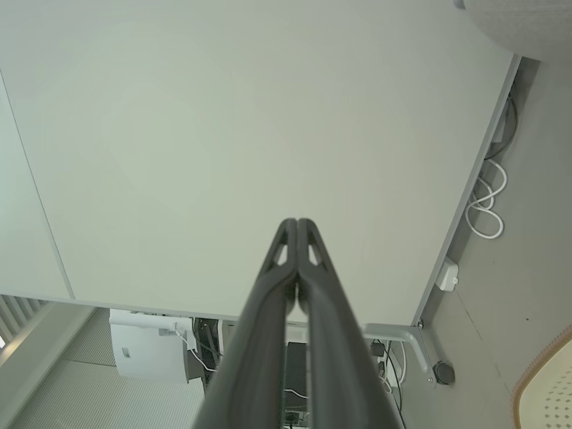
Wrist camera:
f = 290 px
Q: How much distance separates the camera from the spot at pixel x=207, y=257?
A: 90.0 cm
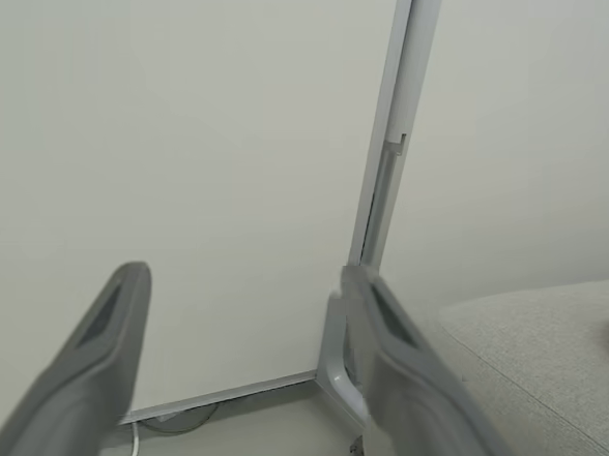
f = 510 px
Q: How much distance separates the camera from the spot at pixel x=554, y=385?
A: 49.1 cm
